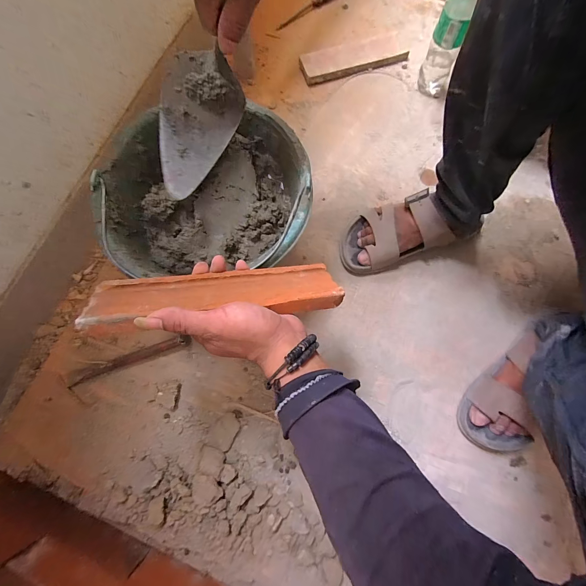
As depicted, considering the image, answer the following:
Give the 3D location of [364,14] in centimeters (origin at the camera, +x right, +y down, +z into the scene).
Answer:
(16.5, -63.9, 66.3)

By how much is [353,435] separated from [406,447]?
31.9 centimetres

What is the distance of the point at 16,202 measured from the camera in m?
0.39

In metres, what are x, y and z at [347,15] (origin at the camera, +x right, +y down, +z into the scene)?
(0.125, -0.633, 0.660)

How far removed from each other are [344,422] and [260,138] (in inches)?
15.20

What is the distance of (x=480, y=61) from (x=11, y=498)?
0.74 m

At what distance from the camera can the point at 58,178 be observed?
1.402 feet

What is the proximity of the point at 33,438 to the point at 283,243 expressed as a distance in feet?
1.57

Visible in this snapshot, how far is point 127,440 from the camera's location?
0.44 m

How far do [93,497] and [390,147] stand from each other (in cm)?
78.1

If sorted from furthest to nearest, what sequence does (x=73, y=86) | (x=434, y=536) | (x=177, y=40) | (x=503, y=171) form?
(x=177, y=40) → (x=73, y=86) → (x=503, y=171) → (x=434, y=536)

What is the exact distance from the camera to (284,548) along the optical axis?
0.40 meters

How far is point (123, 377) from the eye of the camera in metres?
0.47

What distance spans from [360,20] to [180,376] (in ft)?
2.78

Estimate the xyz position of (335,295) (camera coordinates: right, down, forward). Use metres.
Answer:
(0.041, 0.002, 0.281)

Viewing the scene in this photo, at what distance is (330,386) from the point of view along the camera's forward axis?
22.5 centimetres

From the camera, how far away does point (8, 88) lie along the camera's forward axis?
0.34m

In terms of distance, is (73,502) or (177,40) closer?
(73,502)

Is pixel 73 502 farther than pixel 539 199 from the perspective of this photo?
No

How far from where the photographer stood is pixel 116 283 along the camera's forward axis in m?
0.28

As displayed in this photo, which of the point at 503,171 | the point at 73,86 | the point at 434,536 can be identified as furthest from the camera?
the point at 73,86

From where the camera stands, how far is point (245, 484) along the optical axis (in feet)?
1.39

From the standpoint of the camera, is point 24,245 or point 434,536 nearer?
point 434,536
